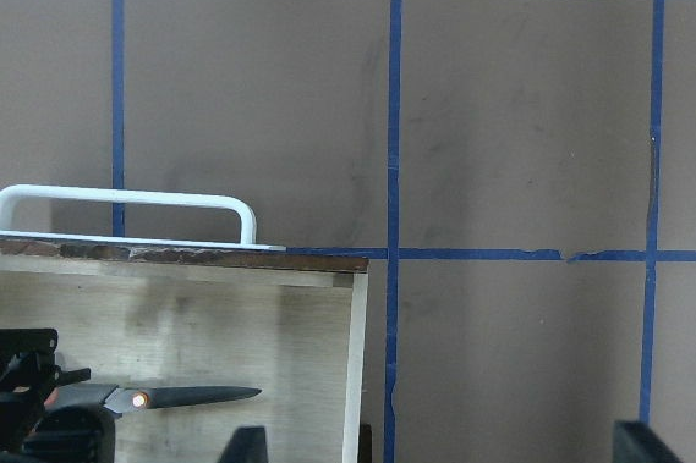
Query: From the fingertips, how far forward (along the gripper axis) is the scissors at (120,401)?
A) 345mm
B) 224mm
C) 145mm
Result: B
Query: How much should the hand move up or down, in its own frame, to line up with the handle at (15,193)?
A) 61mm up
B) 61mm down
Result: A
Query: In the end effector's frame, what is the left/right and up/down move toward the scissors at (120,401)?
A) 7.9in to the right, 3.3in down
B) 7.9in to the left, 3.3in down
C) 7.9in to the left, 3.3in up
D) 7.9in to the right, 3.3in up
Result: B
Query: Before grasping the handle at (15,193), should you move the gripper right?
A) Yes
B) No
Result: B
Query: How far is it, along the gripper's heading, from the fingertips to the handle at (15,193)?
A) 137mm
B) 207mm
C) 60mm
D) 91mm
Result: B
